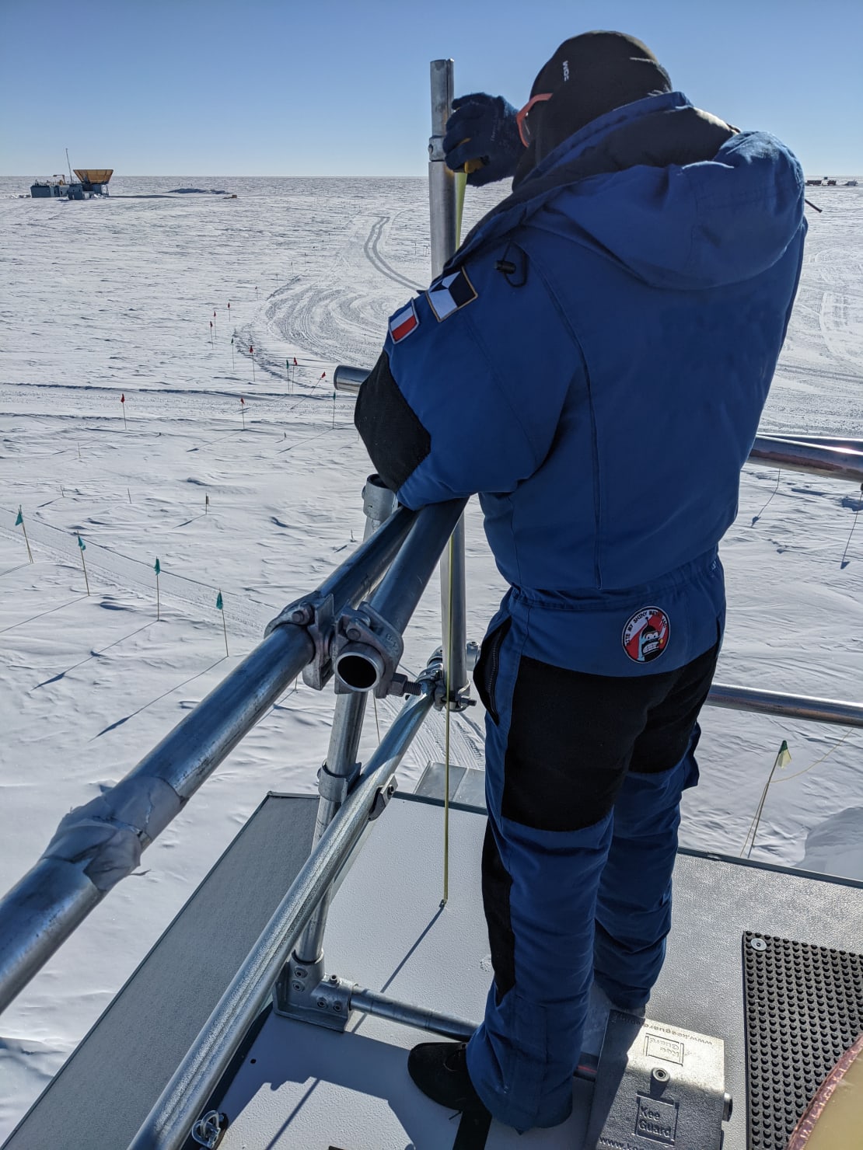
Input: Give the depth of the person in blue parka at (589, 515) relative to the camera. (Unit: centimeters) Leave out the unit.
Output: 164.4
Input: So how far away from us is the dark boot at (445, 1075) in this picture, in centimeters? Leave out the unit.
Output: 215.6
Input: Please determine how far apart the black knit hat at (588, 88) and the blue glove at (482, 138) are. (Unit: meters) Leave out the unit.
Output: 0.237
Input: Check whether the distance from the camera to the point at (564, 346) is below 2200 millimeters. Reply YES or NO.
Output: YES.
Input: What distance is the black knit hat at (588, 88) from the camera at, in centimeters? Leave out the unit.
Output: 169.0
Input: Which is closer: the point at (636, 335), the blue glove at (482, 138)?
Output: point at (636, 335)
